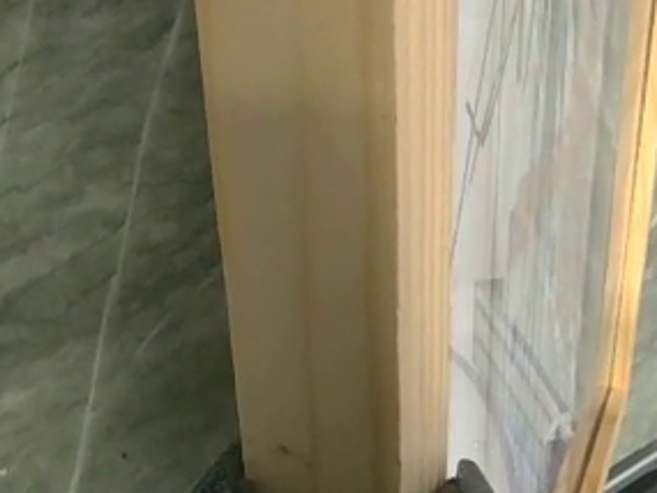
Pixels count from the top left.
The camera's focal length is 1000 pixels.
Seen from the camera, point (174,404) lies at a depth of 32.0 centimetres.
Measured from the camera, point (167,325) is 31.0 centimetres away.
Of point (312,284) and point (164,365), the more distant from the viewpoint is point (164,365).
